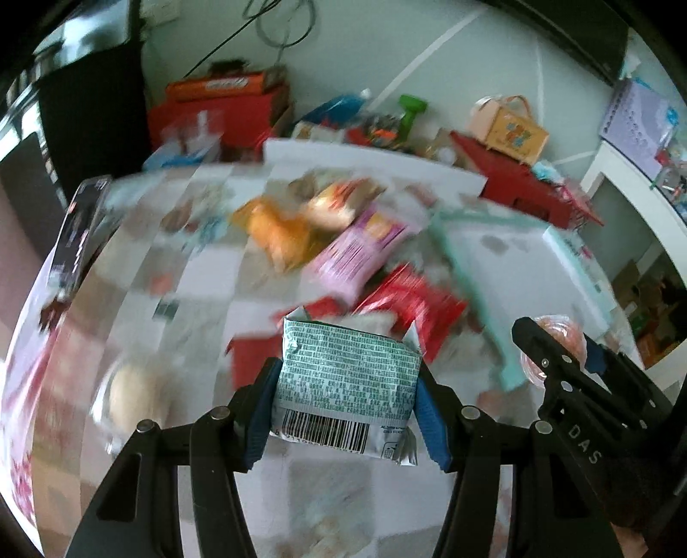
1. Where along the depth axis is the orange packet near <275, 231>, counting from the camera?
~23.9 cm.
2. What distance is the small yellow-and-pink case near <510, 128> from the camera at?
~48.4 cm.
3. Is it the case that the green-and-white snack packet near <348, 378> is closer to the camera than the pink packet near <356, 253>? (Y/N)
Y.
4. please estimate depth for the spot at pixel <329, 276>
~23.8 cm.
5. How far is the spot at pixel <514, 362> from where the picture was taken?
~20.1 cm.
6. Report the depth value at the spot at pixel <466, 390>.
~21.2 cm.
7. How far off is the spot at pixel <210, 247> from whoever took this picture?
~26.2 cm.
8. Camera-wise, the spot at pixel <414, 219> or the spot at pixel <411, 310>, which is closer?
The spot at pixel <411, 310>.
